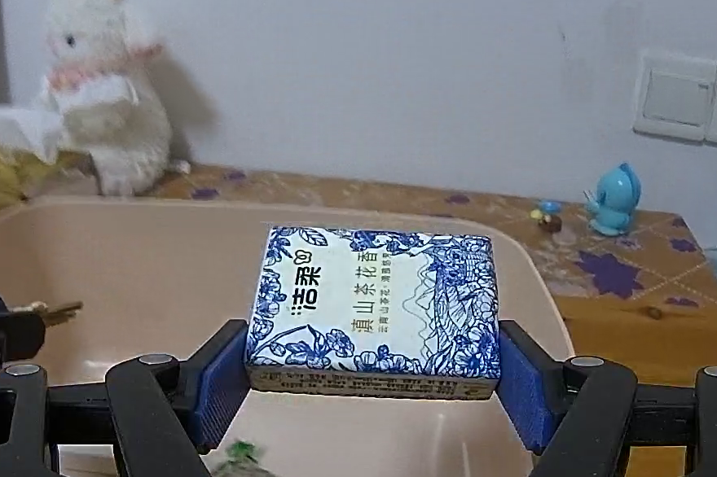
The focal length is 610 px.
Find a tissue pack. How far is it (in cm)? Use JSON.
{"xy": [374, 310], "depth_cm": 13.4}
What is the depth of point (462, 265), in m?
0.14
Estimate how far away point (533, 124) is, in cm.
63.2
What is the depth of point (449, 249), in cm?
14.7
